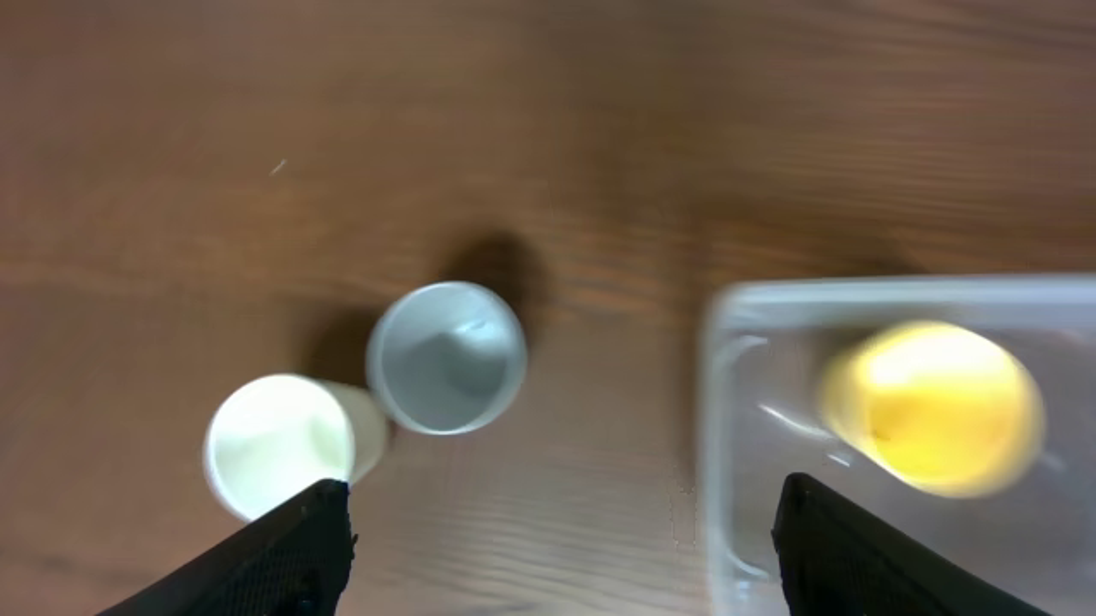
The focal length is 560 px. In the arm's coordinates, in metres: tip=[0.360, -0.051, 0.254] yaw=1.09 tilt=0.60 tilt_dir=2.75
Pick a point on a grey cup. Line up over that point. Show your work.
Grey cup: pixel (447, 358)
Going straight down, the gripper lands at: (574, 417)
Error right in the picture ≈ -0.084 m
Error up in the picture ≈ 0.038 m
Picture right, in the arm's axes = (cos(yaw), sin(yaw)) = (cos(1.09), sin(1.09)) = (0.462, 0.887)
Picture up, in the arm's axes = (-sin(yaw), cos(yaw)) = (-0.887, 0.462)
Move = error right × picture right + error up × picture up = -0.084 × (0.462, 0.887) + 0.038 × (-0.887, 0.462) = (-0.073, -0.057) m
Target = tip + move = (0.360, -0.051) + (-0.073, -0.057) = (0.287, -0.108) m
Distance to move = √((-0.073)² + (-0.057)²) = 0.093 m
Lined up before moving (within 0.02 m)? 0.093 ≥ 0.02, so no
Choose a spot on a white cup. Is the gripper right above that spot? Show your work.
White cup: pixel (283, 447)
Going straight down, the gripper lands at: (574, 417)
Error right in the picture ≈ -0.159 m
Error up in the picture ≈ -0.014 m
Picture right, in the arm's axes = (cos(yaw), sin(yaw)) = (cos(1.09), sin(1.09)) = (0.462, 0.887)
Picture up, in the arm's axes = (-sin(yaw), cos(yaw)) = (-0.887, 0.462)
Move = error right × picture right + error up × picture up = -0.159 × (0.462, 0.887) + (-0.014) × (-0.887, 0.462) = (-0.061, -0.148) m
Target = tip + move = (0.360, -0.051) + (-0.061, -0.148) = (0.299, -0.199) m
Distance to move = √((-0.061)² + (-0.148)²) = 0.160 m
Lined up (within 0.02 m)? 0.160 ≥ 0.02, so no
